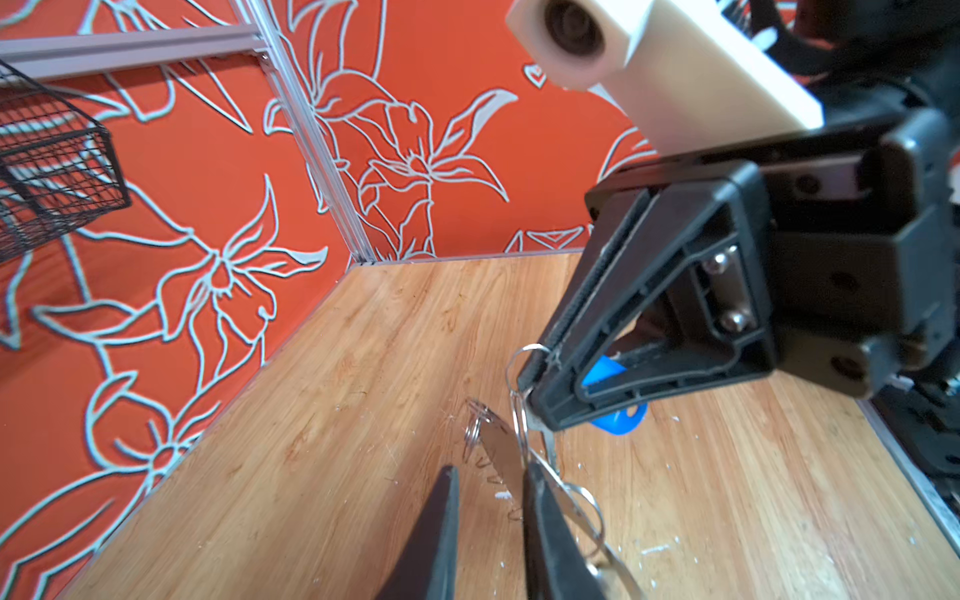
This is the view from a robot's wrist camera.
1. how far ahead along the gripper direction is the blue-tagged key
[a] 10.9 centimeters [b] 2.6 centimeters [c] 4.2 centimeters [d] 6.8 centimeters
[b]
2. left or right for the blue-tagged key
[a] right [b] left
[a]
